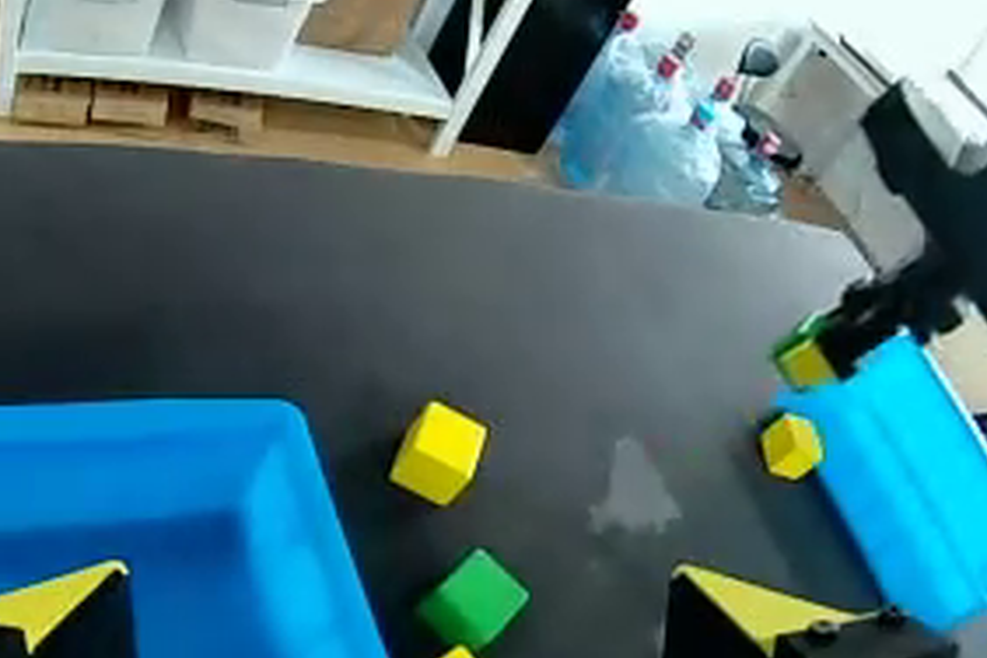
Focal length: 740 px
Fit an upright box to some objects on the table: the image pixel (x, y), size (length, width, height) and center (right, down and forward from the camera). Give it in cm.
1. yellow cube: [442, 449], [3.3, 3.3, 2.9], [-2.7, 5.9, 33.5] cm

